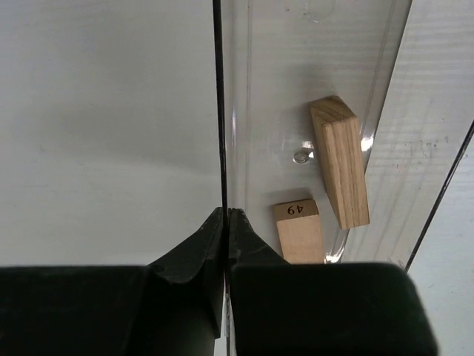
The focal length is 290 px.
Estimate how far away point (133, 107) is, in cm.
14.9
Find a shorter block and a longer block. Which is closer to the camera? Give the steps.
Shorter block: pixel (300, 231), depth: about 16.8 cm
Longer block: pixel (339, 163), depth: about 12.8 cm
Depths: 12.8 < 16.8
Closer: longer block
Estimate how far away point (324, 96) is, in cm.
14.2
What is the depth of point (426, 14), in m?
0.12
